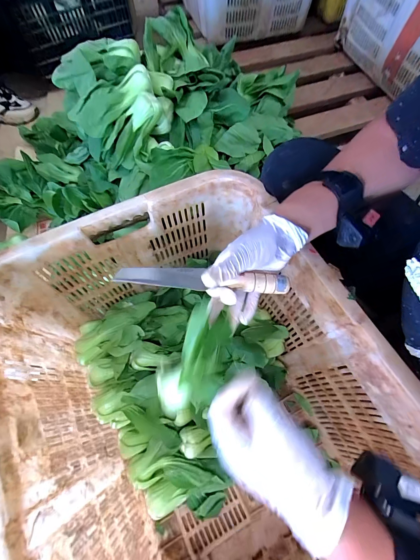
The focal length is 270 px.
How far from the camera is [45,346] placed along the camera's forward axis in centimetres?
45.6

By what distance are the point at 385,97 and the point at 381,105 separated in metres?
0.044

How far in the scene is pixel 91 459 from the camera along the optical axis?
17.86 inches

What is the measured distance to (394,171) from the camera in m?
0.310

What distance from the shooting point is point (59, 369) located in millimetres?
479

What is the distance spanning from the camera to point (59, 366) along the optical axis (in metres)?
0.485

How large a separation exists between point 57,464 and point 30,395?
102 mm

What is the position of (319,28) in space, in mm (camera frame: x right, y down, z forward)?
(424, -975, 1027)

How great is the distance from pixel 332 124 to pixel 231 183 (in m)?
0.620

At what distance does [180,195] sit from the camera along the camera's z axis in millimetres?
427

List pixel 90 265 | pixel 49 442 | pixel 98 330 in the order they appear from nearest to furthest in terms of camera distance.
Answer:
pixel 49 442
pixel 90 265
pixel 98 330

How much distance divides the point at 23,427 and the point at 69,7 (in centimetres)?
115.2

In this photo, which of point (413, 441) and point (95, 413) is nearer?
point (413, 441)

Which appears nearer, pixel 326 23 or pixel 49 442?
pixel 49 442

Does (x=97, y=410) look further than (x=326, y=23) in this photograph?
No

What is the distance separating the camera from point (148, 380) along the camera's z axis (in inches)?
20.89

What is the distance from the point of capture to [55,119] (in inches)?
31.71

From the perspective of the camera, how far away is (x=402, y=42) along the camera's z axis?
0.743 m

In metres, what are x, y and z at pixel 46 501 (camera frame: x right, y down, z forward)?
(-0.196, 0.266, 0.317)

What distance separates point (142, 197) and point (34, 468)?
1.253 feet

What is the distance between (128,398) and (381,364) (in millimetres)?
446

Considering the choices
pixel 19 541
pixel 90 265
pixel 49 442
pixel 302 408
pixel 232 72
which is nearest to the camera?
pixel 19 541

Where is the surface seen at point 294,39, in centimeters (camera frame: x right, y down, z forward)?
(32.6, -92.5, 101.8)
